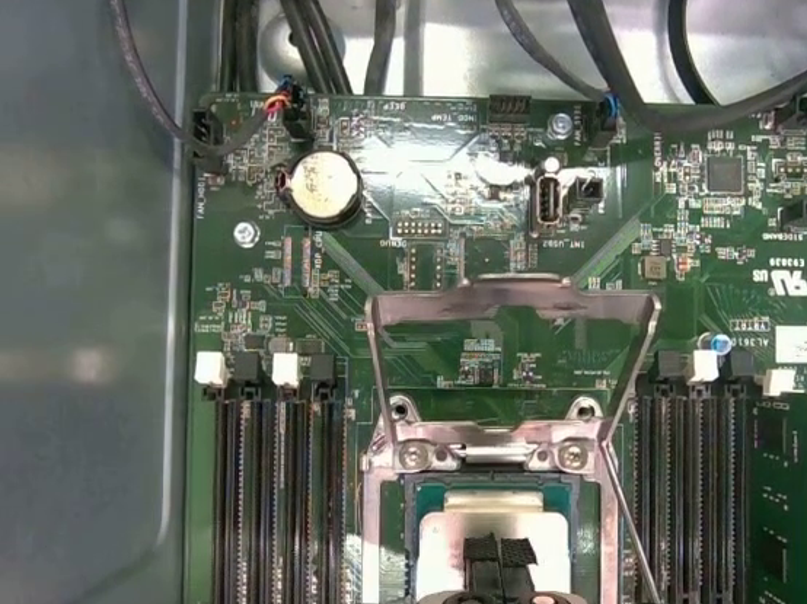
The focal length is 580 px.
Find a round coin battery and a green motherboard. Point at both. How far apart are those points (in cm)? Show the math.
Round coin battery: pixel (324, 184), depth ≈ 16.9 cm
Green motherboard: pixel (481, 233), depth ≈ 17.6 cm
Gap across the image ≈ 4.8 cm
Depth gap = 17.6 - 16.9 = 0.7 cm
Total distance = √(gap across the image² + depth gap²) = √(4.8² + 0.7²) = 4.9 cm
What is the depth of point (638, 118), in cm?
16.1
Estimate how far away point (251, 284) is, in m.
0.173
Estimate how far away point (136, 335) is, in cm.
14.8
